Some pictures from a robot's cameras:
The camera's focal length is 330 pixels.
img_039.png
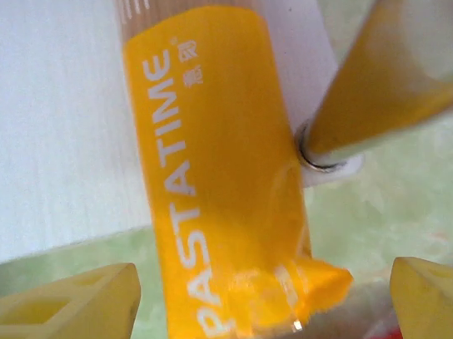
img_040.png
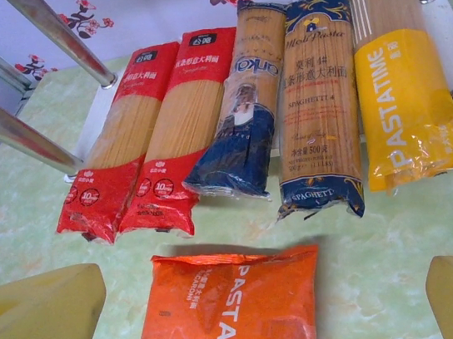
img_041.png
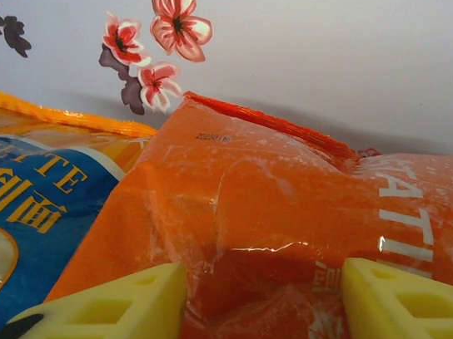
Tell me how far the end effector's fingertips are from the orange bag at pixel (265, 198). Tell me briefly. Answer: Around 26mm, I'd say.
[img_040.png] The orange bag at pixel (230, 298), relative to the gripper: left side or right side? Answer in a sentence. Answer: That's left.
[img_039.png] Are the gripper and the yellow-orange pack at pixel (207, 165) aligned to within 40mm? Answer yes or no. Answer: Yes.
